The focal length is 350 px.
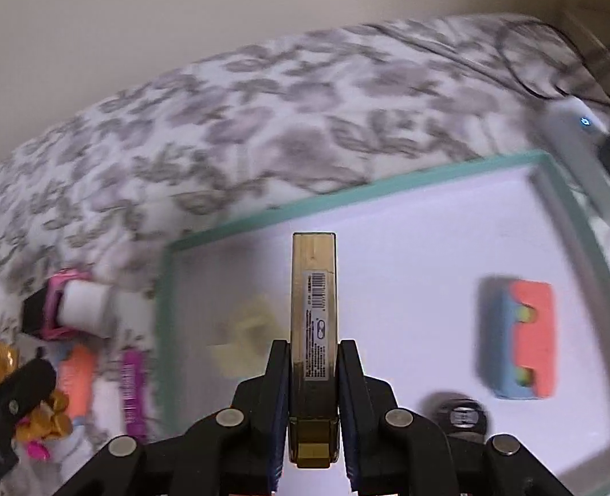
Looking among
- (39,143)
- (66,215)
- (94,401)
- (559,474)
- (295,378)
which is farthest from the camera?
(39,143)

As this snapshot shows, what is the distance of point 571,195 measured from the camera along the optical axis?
186 mm

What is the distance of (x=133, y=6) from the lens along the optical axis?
335mm

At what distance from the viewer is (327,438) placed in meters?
0.097

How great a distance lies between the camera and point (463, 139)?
257 millimetres

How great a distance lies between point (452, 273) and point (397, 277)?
0.119 feet

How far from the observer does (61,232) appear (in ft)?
1.065

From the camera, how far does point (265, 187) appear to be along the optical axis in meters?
0.271

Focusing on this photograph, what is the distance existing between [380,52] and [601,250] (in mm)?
287

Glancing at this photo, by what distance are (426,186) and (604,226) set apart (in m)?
0.152

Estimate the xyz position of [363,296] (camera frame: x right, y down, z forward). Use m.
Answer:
(0.037, 0.031, 0.219)

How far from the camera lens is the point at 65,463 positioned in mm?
209

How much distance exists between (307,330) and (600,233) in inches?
9.44

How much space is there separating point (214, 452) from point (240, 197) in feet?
0.744

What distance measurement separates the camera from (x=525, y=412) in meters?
0.162

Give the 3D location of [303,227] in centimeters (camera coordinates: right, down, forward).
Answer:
(-0.1, -1.4, 24.6)

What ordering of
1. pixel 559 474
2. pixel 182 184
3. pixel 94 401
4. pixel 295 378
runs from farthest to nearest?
1. pixel 182 184
2. pixel 94 401
3. pixel 559 474
4. pixel 295 378

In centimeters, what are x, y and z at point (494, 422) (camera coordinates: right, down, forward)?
(11.0, 10.1, 16.5)

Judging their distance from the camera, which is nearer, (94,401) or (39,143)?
(94,401)

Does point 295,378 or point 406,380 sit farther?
point 406,380

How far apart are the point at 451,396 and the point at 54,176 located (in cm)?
50.9

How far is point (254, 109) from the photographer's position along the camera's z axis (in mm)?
327

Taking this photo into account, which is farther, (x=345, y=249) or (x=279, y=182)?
(x=279, y=182)
